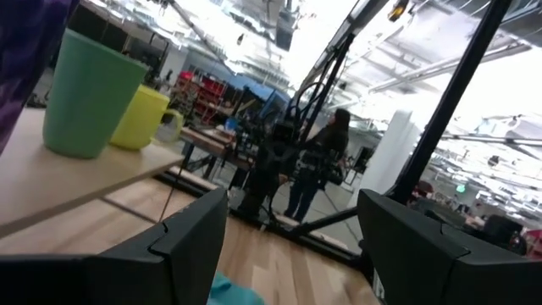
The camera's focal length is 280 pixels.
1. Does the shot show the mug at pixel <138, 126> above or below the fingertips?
above
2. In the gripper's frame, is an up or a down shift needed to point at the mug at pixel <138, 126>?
down
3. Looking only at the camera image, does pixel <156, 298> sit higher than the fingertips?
no
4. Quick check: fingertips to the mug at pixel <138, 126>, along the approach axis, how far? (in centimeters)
28.7
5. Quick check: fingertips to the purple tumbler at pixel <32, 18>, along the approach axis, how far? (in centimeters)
11.1
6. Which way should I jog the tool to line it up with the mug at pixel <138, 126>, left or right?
left
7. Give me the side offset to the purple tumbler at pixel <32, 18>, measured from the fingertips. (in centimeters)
left 17.6
